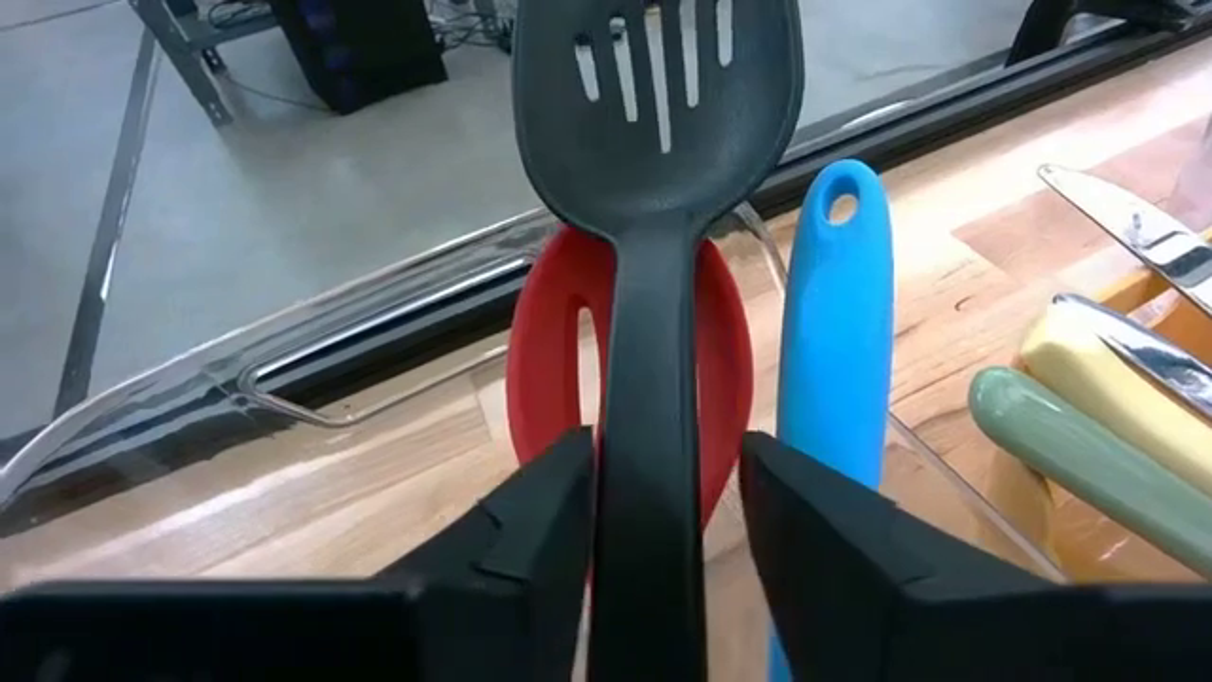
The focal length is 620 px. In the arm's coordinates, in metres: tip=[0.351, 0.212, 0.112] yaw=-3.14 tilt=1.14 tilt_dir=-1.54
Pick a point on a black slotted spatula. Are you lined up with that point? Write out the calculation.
Black slotted spatula: pixel (652, 171)
Going straight down, the gripper lands at: (668, 453)
Offset right in the picture ≈ 0.000 m
Offset up in the picture ≈ 0.061 m
Picture right, in the arm's axes = (cos(yaw), sin(yaw)) = (cos(-3.14), sin(-3.14)) = (-1.000, -0.002)
Picture up, in the arm's axes = (-sin(yaw), cos(yaw)) = (0.002, -1.000)
Move = offset right · picture right + offset up · picture up = 0.000 · (-1.000, -0.002) + 0.061 · (0.002, -1.000) = (0.000, -0.061) m
Goal = tip + move = (0.351, 0.212) + (0.000, -0.061) = (0.351, 0.151) m
Distance to move = √(0.000² + (-0.061)²) = 0.061 m
Lined up (within 0.02 m)? 0.061 ≥ 0.02, so no
